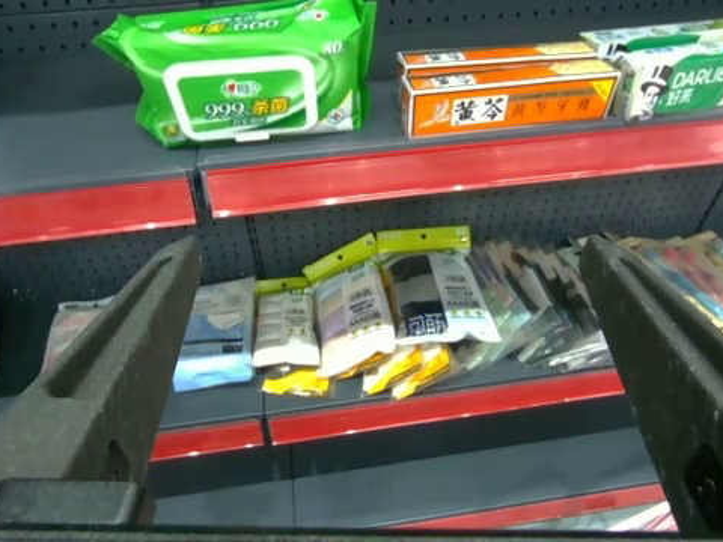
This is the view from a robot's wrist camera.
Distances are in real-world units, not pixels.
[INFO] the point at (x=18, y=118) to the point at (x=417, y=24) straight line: 47.1 centimetres
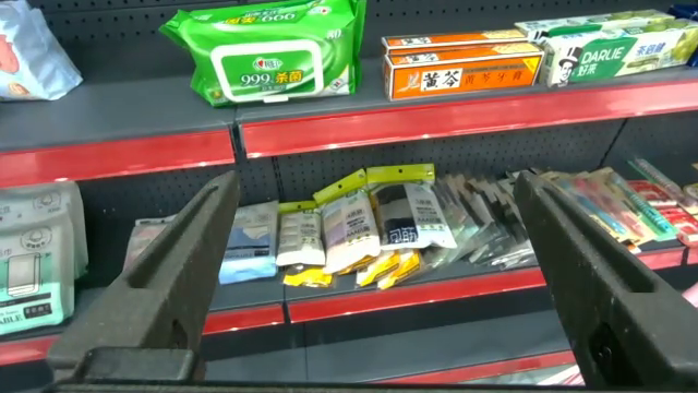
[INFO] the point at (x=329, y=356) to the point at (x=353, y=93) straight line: 79.6 centimetres
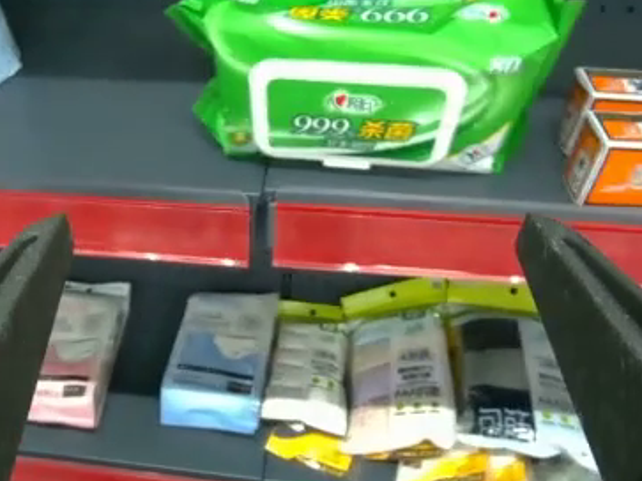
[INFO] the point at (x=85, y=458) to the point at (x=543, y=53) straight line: 61.1 centimetres
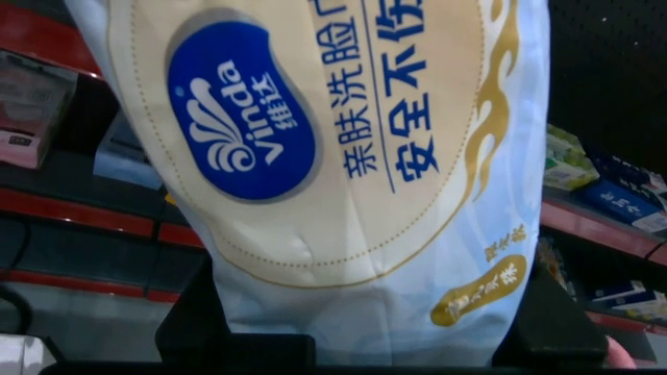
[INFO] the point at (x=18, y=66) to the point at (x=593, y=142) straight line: 100.6 centimetres
